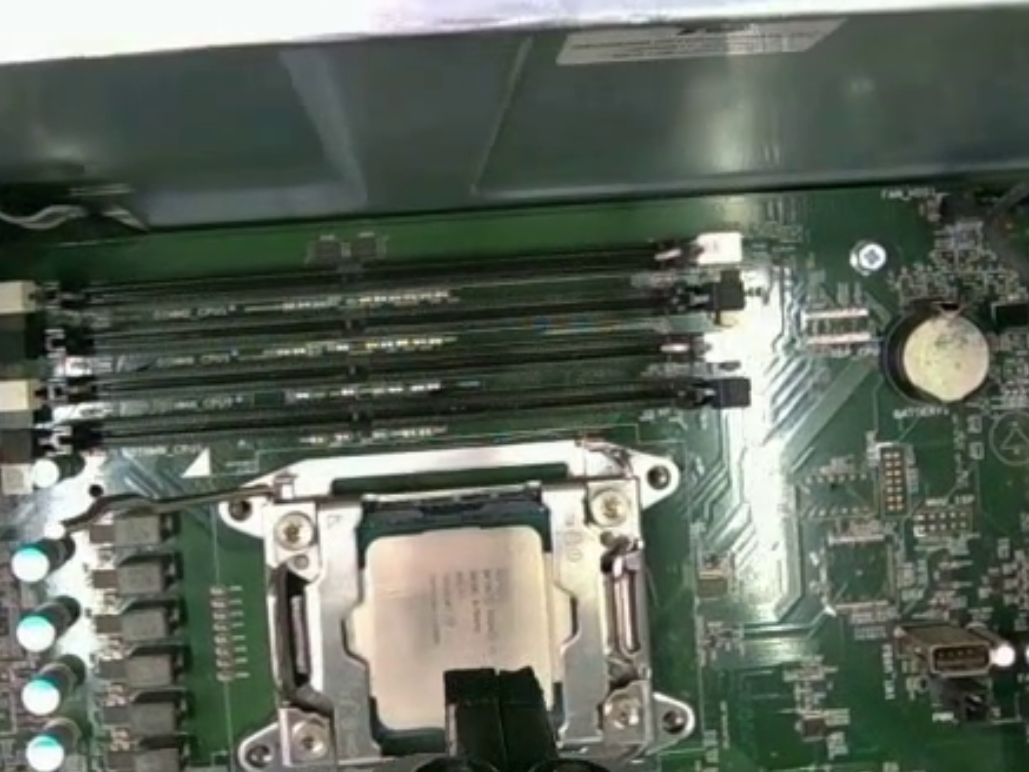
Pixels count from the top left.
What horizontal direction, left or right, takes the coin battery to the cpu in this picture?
left
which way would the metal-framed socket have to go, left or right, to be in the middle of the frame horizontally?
right
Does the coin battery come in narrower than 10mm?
no
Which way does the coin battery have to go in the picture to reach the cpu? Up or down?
down
